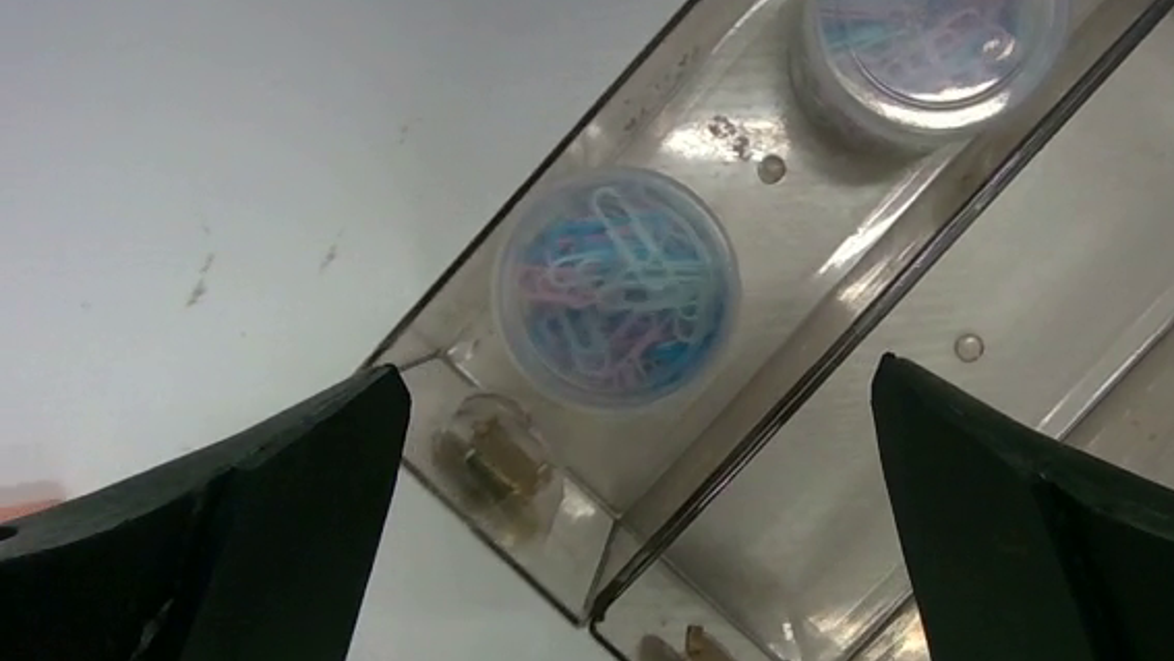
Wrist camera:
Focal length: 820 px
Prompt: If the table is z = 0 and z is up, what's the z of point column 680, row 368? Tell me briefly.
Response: Its height is 2.2 inches.

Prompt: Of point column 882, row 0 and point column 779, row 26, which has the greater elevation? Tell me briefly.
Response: It's point column 882, row 0.

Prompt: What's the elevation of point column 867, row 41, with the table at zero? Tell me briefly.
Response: Its height is 2.0 inches.

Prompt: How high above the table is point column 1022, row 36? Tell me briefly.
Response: Its height is 2.1 inches.

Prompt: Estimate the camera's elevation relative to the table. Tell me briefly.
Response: It's 9.8 inches up.

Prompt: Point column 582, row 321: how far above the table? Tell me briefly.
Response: It's 2.2 inches up.

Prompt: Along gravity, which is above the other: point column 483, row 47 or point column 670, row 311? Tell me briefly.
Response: Point column 670, row 311 is higher.

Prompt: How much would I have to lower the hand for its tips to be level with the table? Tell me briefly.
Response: I'd estimate 4.0 inches.

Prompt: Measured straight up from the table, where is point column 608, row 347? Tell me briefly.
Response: Its height is 2.2 inches.

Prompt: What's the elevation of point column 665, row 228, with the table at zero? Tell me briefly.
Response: Its height is 2.2 inches.

